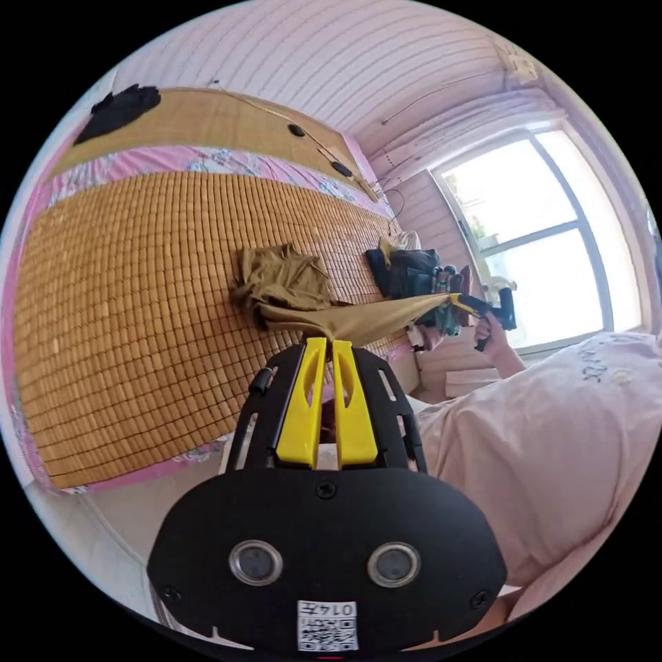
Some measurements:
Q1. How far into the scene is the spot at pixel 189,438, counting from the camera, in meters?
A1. about 0.321 m

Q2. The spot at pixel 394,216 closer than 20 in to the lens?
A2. nope

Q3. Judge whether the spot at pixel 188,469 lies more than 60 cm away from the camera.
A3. nope

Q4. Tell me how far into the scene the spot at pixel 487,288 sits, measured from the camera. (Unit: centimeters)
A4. about 128.7 cm

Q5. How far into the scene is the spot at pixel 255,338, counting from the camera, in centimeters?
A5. about 47.1 cm

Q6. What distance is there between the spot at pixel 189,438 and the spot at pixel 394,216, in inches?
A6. about 64.1 in

